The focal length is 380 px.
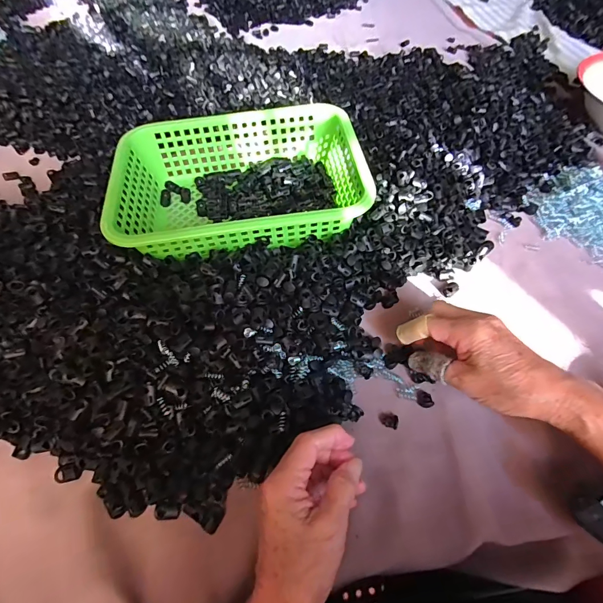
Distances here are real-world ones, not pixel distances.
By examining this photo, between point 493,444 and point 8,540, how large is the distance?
0.421 metres

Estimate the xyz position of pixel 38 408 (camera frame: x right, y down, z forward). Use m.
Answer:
(-0.244, 0.099, 0.349)

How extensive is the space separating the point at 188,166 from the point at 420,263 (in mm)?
355

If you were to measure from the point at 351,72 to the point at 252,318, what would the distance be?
24.21 inches

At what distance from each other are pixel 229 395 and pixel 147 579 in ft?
0.489

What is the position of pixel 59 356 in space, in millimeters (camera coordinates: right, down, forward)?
(-228, 52, 353)

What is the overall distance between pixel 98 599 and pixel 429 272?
434 mm

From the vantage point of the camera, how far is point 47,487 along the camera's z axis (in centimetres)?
32.4

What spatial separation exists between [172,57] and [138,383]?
0.577 meters

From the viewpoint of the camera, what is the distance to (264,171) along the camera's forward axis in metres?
0.532

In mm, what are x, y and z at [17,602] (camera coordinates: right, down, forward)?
(-216, 230, 286)

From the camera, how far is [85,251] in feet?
1.369

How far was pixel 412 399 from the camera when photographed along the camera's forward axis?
0.366 meters

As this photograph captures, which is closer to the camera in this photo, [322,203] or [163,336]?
[163,336]

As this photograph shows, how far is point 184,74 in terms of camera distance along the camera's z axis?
62.8cm

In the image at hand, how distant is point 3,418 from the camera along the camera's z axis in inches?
13.48

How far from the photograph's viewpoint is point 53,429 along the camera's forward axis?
1.129 feet

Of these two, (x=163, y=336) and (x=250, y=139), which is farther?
(x=250, y=139)

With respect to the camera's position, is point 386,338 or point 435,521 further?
point 386,338

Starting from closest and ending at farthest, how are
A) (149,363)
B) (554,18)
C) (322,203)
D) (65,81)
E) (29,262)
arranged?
(149,363), (29,262), (322,203), (65,81), (554,18)

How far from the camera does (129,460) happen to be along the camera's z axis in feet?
1.028

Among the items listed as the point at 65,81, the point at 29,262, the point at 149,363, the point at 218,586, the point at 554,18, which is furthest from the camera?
the point at 554,18

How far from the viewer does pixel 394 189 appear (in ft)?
1.578
